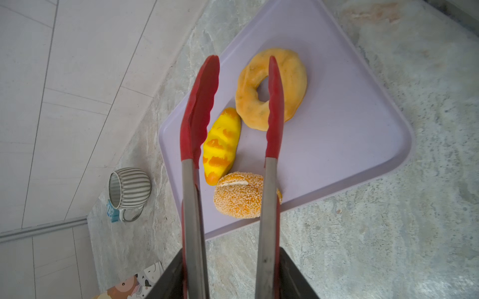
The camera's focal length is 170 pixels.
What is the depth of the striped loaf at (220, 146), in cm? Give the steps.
Actual span: about 12.4 cm
Edges: (212, 185), (228, 108)
Apparent span = sqrt((228 - 212)^2 + (185 - 108)^2) = 79 px
Depth = focal length * actual span / apparent span = 170 * 12.4 / 79 = 26.7 cm
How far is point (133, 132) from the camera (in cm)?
54.6
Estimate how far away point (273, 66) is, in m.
0.128
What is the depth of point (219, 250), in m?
0.316
